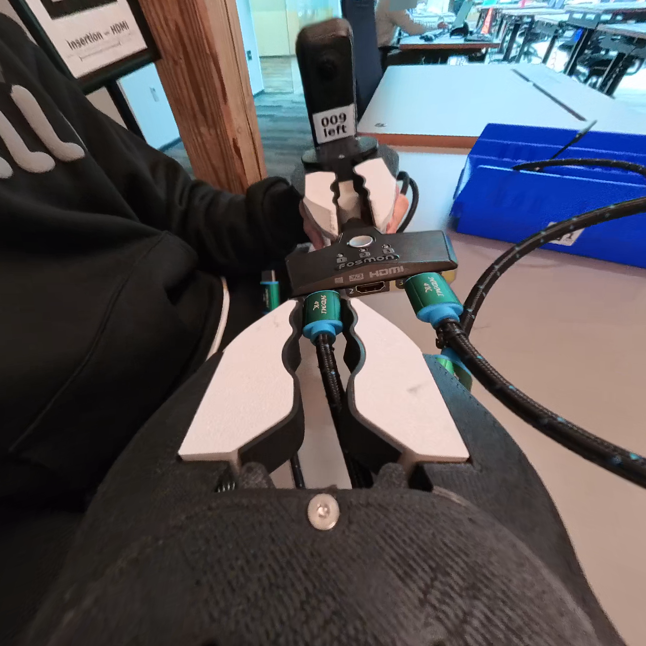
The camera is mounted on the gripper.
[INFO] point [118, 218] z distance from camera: 275 mm
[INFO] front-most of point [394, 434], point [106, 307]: point [394, 434]
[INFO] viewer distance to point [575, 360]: 282 mm
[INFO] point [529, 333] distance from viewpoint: 306 mm
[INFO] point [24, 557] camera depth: 214 mm
